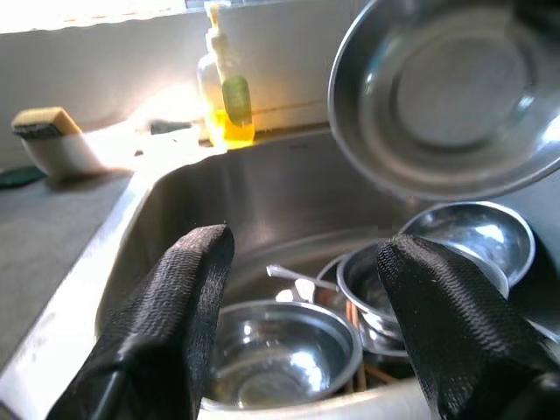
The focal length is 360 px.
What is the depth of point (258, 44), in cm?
55.1
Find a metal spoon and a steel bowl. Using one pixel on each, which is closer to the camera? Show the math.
Metal spoon: pixel (275, 270), depth ≈ 51.8 cm
Steel bowl: pixel (486, 231), depth ≈ 45.8 cm
Compare the depths: 45.8 < 51.8
Closer: steel bowl
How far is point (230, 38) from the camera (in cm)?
54.3
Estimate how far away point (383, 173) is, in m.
0.28
